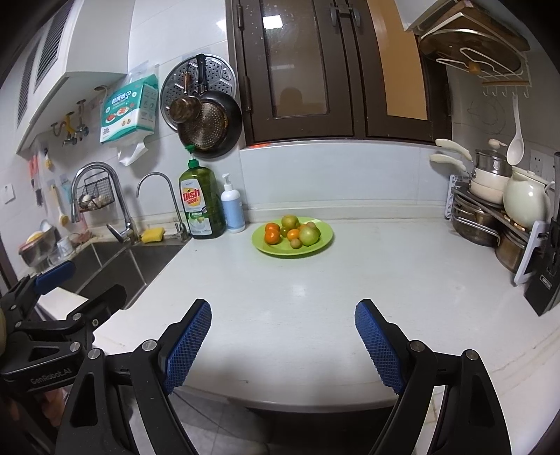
* **farthest of the spot at pixel [251, 312] and the spot at pixel [364, 76]:** spot at pixel [364, 76]
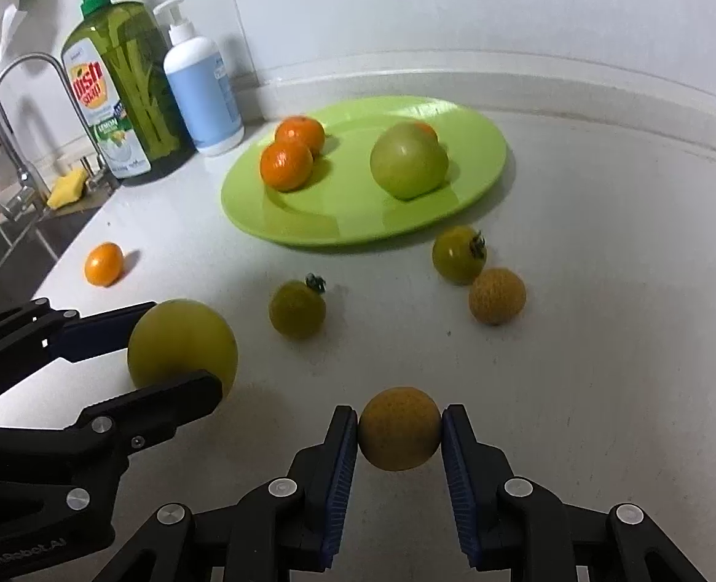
* **farthest of the spot at pixel [493, 230] and the spot at pixel [286, 136]:** spot at pixel [286, 136]
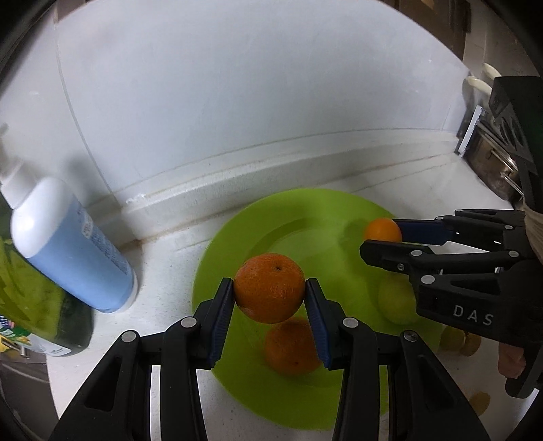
* **farthest of the spot at pixel [190, 145] and the spot at pixel [260, 146]:** spot at pixel [260, 146]
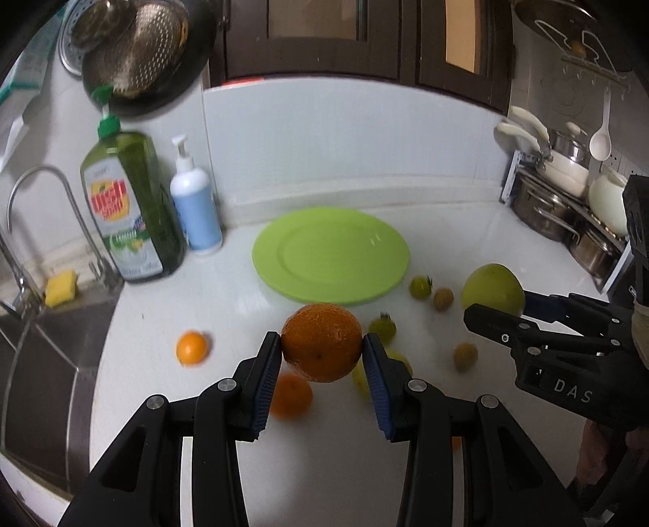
* **farthest of the spot at pixel [185, 235] and the spot at pixel [481, 235]:** spot at pixel [481, 235]
